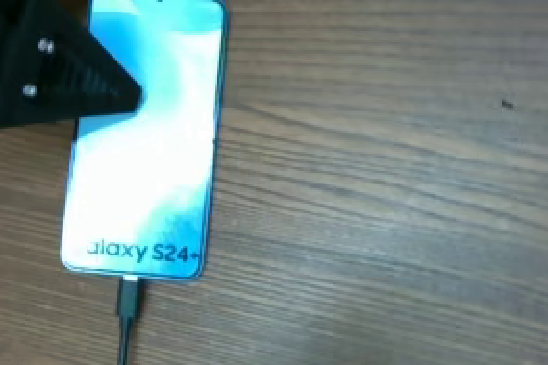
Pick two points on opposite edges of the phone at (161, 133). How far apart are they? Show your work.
True span ≈ 7.9 cm
Edges: (78, 125), (218, 140)
Span in the image = √((218 - 78)² + (140 - 125)²) = 141 px
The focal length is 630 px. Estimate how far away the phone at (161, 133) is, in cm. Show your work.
Depth = focal length · true span / span in the image = 630 · 7.9 / 141 = 35.3 cm
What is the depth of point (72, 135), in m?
0.365
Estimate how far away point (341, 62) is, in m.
0.343
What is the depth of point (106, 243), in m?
0.346
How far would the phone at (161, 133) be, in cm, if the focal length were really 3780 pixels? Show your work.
Depth = focal length · true span / span in the image = 3780 · 7.9 / 141 = 211.8 cm
